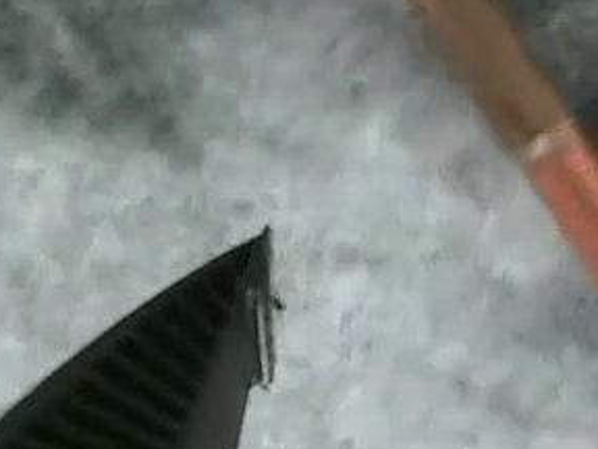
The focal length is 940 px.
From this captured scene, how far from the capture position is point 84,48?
130 mm

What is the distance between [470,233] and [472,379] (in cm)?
2.5

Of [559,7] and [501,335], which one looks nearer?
[559,7]

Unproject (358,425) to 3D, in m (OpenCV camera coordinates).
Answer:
(0.010, 0.032, 0.156)

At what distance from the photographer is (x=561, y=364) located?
0.494ft

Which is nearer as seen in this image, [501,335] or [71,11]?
[71,11]

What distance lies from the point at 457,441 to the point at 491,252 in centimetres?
3.4

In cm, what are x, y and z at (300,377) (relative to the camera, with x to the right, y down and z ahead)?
(0.0, 2.4, 15.2)

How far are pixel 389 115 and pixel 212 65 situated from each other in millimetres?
26

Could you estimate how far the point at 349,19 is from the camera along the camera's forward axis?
12.9 centimetres

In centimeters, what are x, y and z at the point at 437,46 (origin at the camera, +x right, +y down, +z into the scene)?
(1.9, -2.5, 13.0)

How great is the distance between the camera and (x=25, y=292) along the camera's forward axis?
14.6 cm

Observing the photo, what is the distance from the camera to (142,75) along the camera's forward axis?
0.433ft

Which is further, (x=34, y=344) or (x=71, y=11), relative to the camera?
(x=34, y=344)

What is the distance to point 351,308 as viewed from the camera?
147 millimetres

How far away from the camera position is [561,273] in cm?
14.4

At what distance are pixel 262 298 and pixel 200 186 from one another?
0.023 meters

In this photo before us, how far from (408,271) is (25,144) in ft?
0.197

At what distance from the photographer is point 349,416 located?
15.5 centimetres

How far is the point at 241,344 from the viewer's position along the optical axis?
0.121 meters
